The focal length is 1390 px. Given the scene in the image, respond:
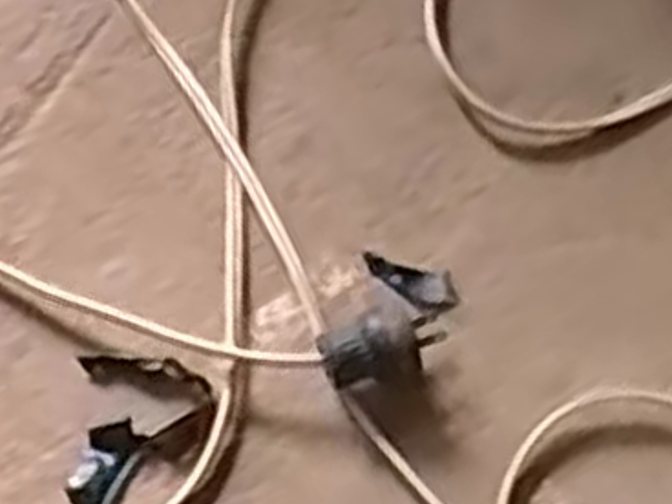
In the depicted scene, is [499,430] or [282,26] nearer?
[499,430]

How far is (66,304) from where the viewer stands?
66.9 centimetres

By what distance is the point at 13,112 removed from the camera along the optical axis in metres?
0.707

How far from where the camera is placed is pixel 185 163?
68.9cm

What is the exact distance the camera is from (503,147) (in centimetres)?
69.0

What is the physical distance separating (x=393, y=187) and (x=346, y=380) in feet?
0.351

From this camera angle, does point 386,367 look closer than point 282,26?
Yes

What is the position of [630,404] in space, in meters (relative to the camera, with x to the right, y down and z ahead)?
(0.133, 0.068, 0.637)

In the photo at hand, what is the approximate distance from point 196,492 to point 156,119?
0.627 ft

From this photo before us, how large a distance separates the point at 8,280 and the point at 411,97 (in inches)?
8.65

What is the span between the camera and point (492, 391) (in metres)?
0.648

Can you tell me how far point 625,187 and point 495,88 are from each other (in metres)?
0.080

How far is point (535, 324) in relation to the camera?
2.163ft

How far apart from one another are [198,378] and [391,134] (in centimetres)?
15.6

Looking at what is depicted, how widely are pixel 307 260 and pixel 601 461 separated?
0.539 ft

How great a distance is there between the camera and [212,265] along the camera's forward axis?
2.180 ft

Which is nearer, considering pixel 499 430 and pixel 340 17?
pixel 499 430

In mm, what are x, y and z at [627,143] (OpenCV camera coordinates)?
(143, -54, 687)

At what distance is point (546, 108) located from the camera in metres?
0.691

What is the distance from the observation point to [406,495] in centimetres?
62.9

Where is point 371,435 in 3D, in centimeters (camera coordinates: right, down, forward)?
(1.6, 8.3, 63.8)
